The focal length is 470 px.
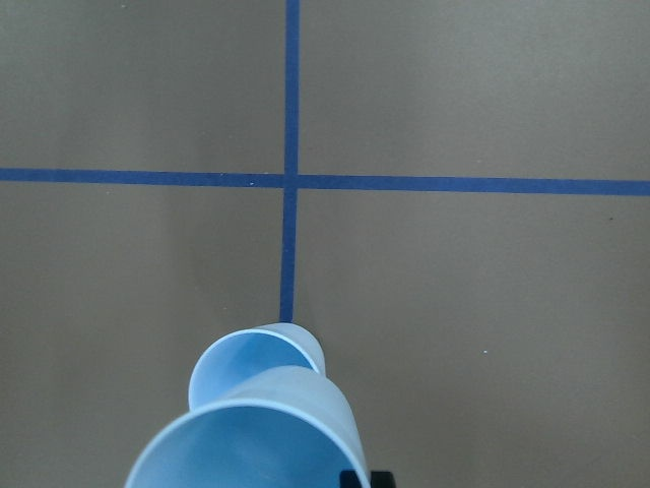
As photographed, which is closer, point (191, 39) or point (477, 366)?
point (477, 366)

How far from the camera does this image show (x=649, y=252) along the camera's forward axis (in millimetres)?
308

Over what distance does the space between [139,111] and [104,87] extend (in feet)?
0.11

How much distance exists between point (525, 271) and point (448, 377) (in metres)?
0.09

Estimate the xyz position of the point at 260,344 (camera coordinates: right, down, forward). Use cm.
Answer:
(-4.4, 6.9, 31.9)

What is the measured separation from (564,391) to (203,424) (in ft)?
0.81

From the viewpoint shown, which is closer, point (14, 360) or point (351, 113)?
point (351, 113)

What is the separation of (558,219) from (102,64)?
35.0cm

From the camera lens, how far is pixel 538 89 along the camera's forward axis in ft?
1.04

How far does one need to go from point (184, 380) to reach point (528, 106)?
31.3cm

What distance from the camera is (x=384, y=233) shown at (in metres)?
0.33

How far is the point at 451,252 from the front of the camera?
1.062 feet

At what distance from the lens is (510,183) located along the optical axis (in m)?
0.32

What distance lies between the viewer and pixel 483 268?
32.1 cm

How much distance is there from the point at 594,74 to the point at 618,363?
0.19 metres

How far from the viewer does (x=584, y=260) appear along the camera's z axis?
0.31 m

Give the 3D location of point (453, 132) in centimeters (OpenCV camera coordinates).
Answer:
(8.8, -7.6, 32.3)

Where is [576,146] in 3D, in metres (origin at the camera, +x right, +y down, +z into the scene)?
(0.168, -0.064, 0.314)

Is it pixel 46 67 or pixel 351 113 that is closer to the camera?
pixel 351 113

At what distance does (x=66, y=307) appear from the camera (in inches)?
14.14

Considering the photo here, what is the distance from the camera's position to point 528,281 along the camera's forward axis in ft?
1.04
